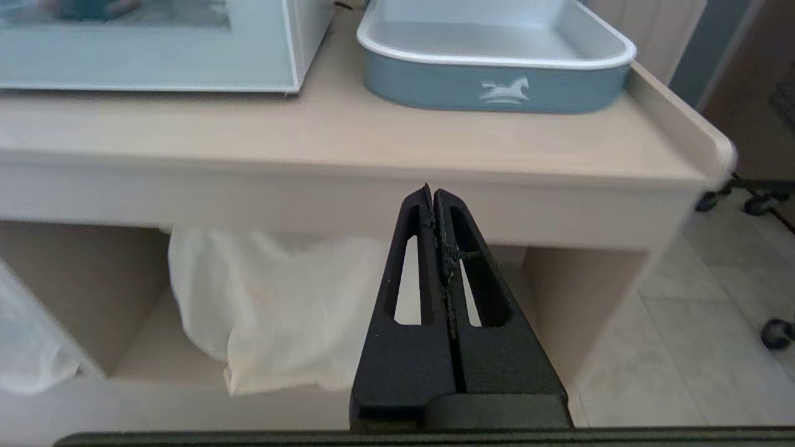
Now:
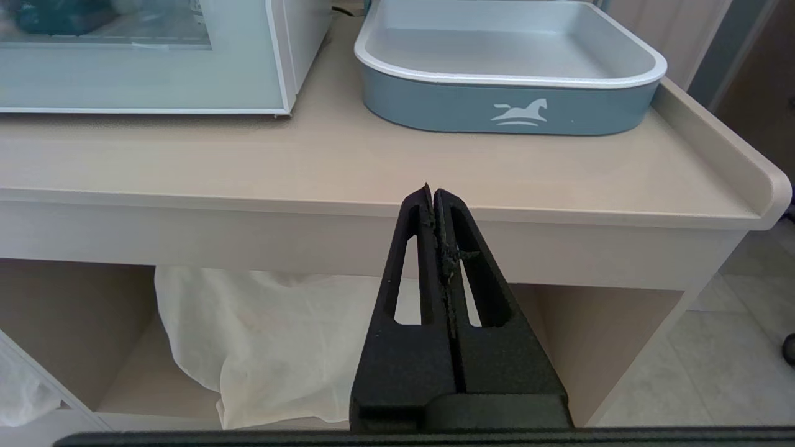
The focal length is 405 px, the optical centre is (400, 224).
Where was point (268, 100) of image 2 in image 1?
[279, 79]
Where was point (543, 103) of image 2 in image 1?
[524, 82]
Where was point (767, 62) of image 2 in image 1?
[752, 62]
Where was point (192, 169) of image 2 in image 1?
[213, 137]
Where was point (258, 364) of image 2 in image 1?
[264, 333]
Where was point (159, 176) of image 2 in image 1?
[184, 143]
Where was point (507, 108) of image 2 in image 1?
[493, 87]
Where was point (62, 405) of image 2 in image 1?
[78, 372]
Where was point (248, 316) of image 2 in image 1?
[255, 286]
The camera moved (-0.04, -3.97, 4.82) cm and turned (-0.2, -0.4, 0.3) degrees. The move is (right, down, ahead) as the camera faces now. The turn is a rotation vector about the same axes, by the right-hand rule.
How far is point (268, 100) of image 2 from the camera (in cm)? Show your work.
Same point in image 1: (279, 79)
Lens distortion: small
Corrected for the turn = (279, 79) rotated by (0.2, 0.4, -0.3) degrees = (281, 78)
Shift in y = 78 - 100 = -22 px
Pixels from centre = 78 - 224 = -146 px
Depth = (focal length × move down - pixels from centre × move ahead) / shift = (405 × (-3.97) - (-146) × 4.82) / (-22) = (-1607.85 - (-703.72)) / (-22) = -904.13 / (-22) = 41.1 cm
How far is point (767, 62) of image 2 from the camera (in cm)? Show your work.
Same point in image 1: (752, 62)
Lens distortion: small
Corrected for the turn = (752, 62) rotated by (0.2, 0.4, -0.3) degrees = (757, 57)
Shift in x = 757 - 767 = -10 px
Pixels from centre = 757 - 400 = 357 px
Depth = (focal length × move right - pixels from centre × move ahead) / shift = (405 × (-0.04) - 357 × 4.82) / (-10) = (-16.2 - 1720.74) / (-10) = -1736.94 / (-10) = 173.7 cm
